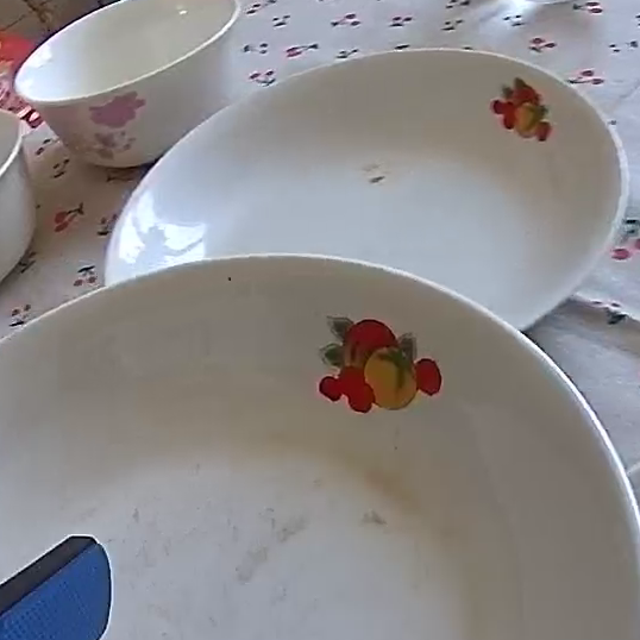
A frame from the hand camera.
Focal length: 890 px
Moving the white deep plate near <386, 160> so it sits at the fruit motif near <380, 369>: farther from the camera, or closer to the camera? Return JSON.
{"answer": "closer"}

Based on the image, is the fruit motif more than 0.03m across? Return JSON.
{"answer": false}

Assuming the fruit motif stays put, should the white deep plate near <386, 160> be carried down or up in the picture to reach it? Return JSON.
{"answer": "down"}

